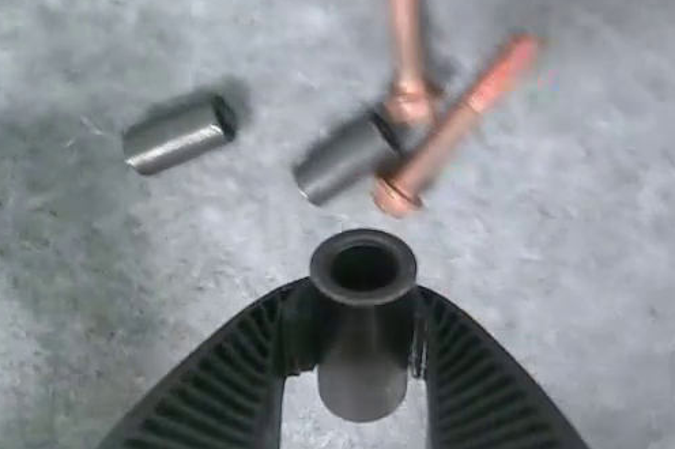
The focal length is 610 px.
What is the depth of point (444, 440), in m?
0.088
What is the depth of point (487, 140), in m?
0.216
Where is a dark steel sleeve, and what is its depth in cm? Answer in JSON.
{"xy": [174, 135], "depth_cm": 20.2}
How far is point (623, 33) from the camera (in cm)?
20.1
